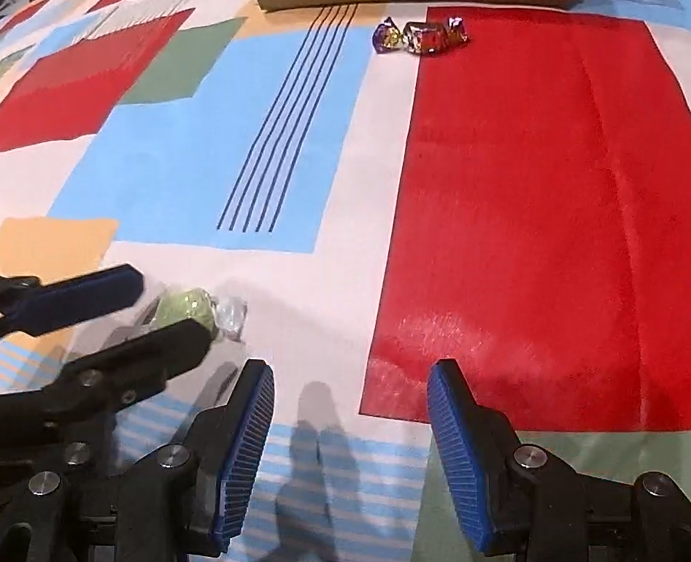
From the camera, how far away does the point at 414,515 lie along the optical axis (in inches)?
4.92

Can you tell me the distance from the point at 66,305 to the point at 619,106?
0.268 meters

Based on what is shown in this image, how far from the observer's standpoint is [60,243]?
219 mm

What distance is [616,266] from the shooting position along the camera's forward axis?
5.89 inches

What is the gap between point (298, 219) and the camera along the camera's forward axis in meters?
0.191

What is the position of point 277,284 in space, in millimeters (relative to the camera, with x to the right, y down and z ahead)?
(-27, 1, 176)

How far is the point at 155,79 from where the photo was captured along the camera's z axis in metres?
0.286

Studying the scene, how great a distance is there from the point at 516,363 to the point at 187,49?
1.028ft

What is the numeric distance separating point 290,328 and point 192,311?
0.129ft

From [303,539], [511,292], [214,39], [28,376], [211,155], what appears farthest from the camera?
[214,39]

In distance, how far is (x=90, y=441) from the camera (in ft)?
0.304

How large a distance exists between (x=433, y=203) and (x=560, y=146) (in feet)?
0.225

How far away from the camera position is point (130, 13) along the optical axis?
15.37 inches

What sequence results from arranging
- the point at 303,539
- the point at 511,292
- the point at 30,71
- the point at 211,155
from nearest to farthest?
the point at 303,539 < the point at 511,292 < the point at 211,155 < the point at 30,71

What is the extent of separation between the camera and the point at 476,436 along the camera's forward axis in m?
0.081

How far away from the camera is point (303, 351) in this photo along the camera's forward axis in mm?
160

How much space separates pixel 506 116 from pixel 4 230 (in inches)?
12.54

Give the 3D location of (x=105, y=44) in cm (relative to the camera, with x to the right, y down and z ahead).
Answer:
(-24.2, -23.1, 35.8)

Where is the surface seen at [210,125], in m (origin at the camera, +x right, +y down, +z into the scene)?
(-0.078, -0.088, 0.239)

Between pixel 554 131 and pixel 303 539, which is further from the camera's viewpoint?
pixel 554 131

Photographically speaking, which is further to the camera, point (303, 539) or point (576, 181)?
point (576, 181)

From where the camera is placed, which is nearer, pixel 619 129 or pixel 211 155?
pixel 619 129

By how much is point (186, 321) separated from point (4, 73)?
0.583 metres
